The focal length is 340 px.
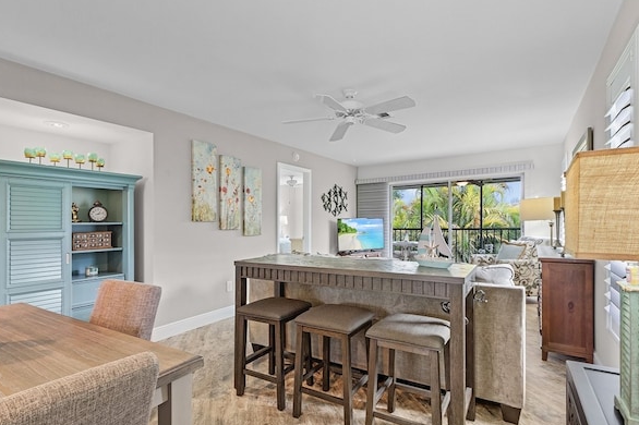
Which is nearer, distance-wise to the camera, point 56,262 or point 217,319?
point 56,262

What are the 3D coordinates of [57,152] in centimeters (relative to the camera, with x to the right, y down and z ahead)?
(-281, -65, 362)

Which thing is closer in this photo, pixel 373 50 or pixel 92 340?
pixel 92 340

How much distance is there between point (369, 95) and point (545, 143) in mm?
3761

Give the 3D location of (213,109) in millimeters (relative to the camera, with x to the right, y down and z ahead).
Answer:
(-1143, -1106, 3644)

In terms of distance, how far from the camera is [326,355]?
243 centimetres

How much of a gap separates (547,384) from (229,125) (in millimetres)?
4085

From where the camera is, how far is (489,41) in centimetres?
232

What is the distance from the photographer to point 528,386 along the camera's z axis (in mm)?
2515

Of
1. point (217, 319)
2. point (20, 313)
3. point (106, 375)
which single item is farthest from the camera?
point (217, 319)

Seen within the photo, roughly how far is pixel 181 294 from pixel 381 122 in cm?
282

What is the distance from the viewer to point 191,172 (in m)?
3.87

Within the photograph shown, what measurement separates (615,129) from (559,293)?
1.45 meters

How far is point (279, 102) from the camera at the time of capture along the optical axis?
3462 millimetres

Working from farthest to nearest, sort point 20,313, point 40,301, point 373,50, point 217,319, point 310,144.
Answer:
point 310,144
point 217,319
point 40,301
point 373,50
point 20,313

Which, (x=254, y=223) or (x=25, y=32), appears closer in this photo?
(x=25, y=32)

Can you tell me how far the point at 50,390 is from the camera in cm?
60

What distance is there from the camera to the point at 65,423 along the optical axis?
624 millimetres

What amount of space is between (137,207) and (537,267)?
5235 mm

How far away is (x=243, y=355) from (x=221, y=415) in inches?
14.9

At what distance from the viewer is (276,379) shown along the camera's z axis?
222 cm

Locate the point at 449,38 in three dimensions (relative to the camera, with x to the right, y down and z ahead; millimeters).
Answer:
(863, -1153, 2272)

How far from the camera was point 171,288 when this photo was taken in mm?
3657
